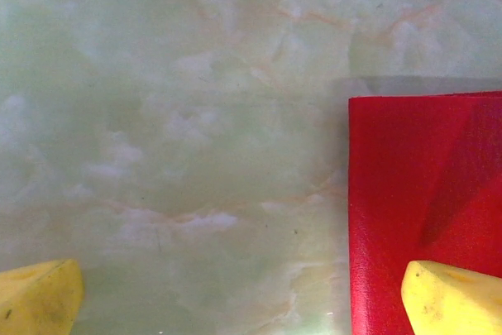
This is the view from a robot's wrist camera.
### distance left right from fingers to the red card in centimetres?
Should be 5.7 cm to the right.

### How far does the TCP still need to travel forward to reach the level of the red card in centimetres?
Around 2.1 cm to go.

